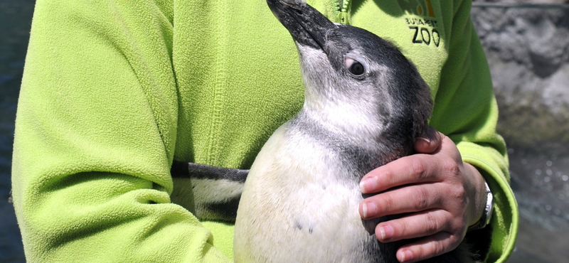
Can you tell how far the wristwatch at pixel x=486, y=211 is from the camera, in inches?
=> 28in
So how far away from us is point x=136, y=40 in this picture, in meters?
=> 0.61m
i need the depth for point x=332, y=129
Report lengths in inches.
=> 26in
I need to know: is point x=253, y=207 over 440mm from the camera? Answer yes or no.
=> yes
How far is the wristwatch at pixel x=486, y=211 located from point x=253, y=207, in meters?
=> 0.23m
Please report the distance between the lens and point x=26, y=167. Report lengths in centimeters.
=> 57cm
